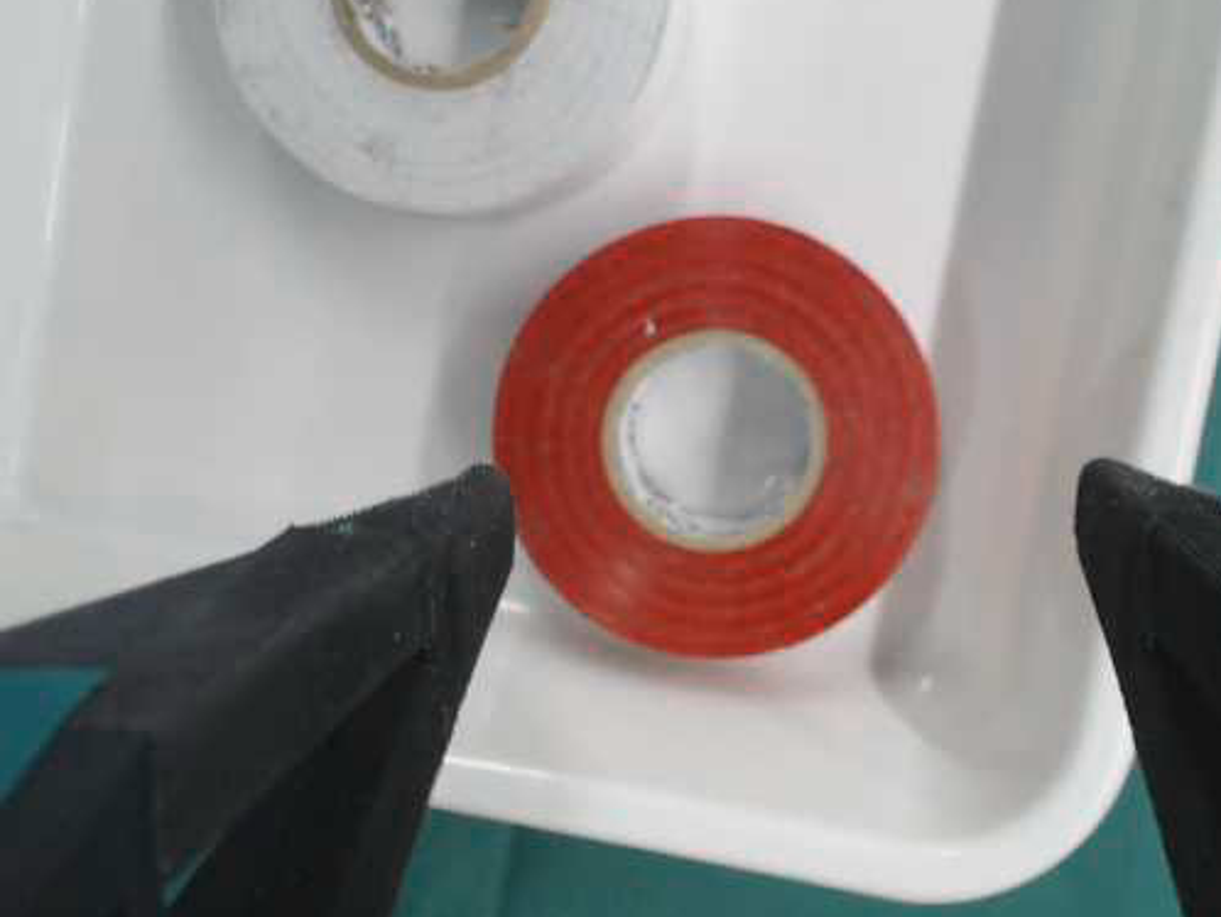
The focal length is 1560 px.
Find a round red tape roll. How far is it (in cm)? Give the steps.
Position in the image: (682, 278)
Edge pixels: (655, 226), (782, 646)
Size in the image = √((782 − 655)² + (646 − 226)²) = 439 px
Actual size ≈ 7.1 cm
Depth = focal length × actual size / size in the image = 1560 × 7.1 / 439 = 25.2 cm
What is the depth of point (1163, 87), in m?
0.241
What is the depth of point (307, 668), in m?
0.110
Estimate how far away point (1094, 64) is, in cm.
26.1
